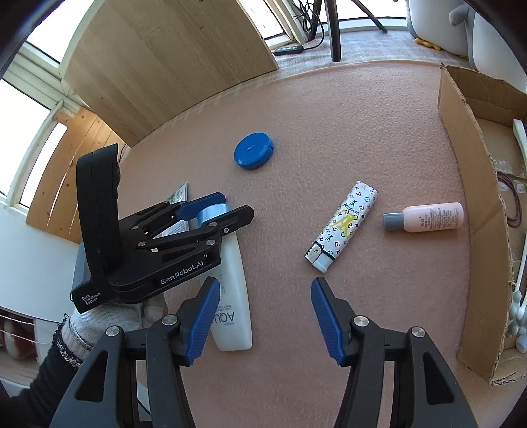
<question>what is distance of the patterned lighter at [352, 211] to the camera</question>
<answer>5.9 inches</answer>
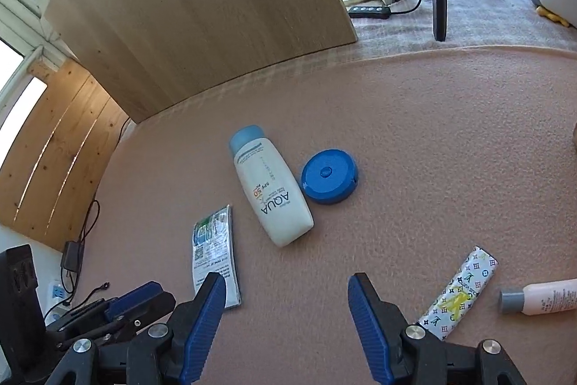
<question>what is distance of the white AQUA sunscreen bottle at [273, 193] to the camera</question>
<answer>9.1 inches</answer>
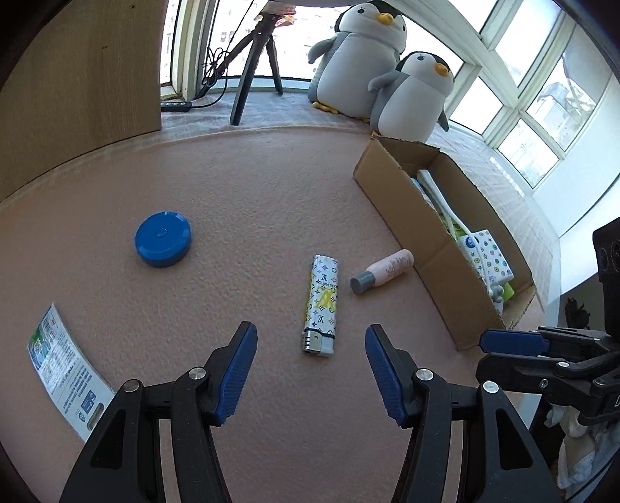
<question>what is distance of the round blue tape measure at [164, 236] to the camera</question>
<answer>6.4 inches</answer>
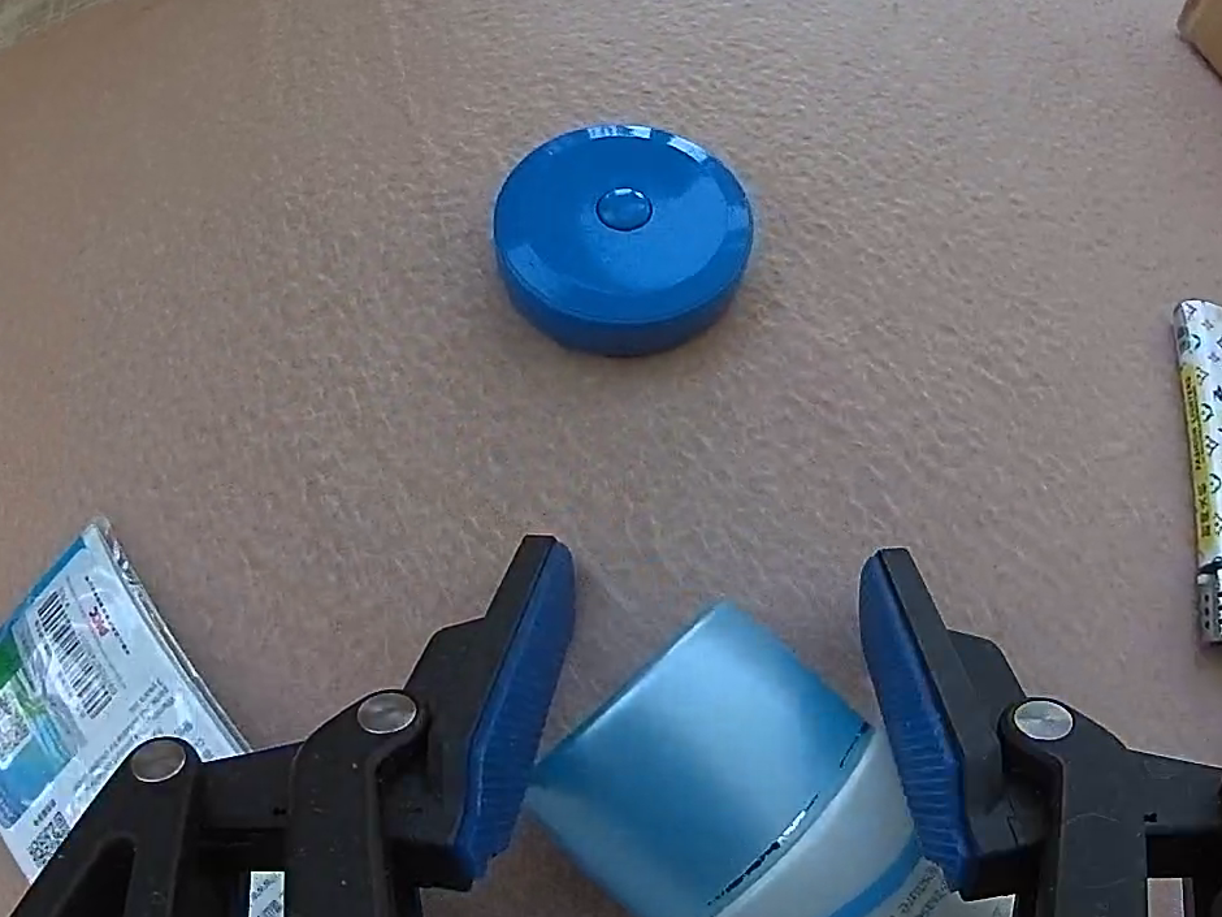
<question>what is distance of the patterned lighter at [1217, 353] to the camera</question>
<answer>6.2 inches</answer>
